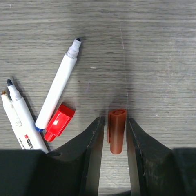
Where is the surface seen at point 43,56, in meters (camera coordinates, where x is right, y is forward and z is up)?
(-0.039, 0.133, 0.030)

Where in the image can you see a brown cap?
(116,130)

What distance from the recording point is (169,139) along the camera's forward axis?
0.150m

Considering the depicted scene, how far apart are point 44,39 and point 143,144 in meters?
0.096

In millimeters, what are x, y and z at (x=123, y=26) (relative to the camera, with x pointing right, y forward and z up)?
(17, 116, 48)

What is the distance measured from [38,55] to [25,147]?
82 millimetres

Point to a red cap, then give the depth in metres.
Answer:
(58, 121), 0.142 metres

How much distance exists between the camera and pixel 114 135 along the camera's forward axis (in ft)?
0.473

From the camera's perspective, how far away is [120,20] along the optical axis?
0.378 ft

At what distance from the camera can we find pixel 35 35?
4.99 inches

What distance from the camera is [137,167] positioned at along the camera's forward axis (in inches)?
2.89

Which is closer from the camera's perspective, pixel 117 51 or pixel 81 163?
pixel 81 163

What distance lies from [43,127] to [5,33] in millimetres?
74

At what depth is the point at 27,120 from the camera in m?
0.150

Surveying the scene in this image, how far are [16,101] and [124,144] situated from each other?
0.096 metres

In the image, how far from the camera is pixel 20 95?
145 millimetres

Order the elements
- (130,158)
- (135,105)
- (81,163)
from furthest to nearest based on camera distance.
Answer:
(135,105) > (130,158) > (81,163)

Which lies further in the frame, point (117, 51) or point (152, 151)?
point (117, 51)

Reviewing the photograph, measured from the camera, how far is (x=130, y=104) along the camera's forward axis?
14.1 centimetres
